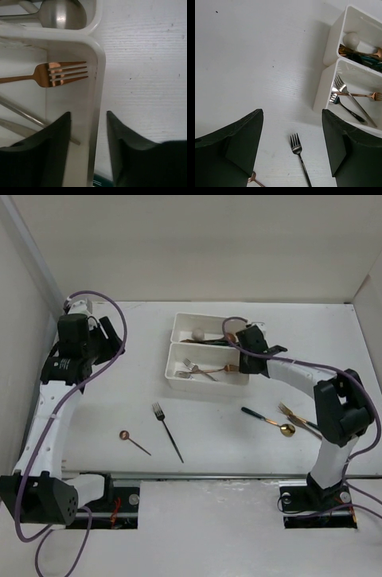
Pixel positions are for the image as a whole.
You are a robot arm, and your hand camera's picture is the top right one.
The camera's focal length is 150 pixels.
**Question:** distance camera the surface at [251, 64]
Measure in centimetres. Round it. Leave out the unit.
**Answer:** 38

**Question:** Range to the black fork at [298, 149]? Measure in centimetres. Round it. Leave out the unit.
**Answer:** 39

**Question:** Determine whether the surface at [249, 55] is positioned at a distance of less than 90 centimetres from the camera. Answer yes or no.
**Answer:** Yes.

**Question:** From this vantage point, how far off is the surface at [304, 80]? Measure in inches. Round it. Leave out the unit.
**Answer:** 16

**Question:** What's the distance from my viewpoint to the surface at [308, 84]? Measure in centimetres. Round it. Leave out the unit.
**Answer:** 41

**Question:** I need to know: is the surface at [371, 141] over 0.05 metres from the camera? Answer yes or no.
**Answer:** Yes.

